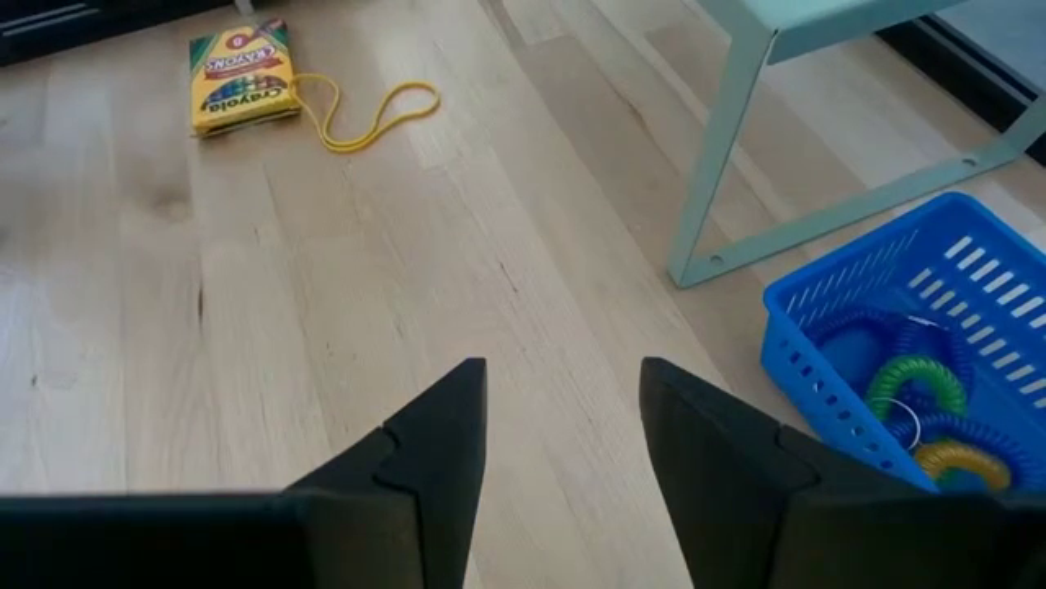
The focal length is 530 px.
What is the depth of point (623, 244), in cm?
30.1
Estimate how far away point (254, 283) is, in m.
0.302
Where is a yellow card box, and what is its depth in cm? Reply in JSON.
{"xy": [237, 58], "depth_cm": 38.6}
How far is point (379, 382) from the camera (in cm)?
26.8
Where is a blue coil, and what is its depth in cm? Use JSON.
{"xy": [942, 424], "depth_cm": 21.6}
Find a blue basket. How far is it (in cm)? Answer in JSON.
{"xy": [945, 262], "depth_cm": 24.9}
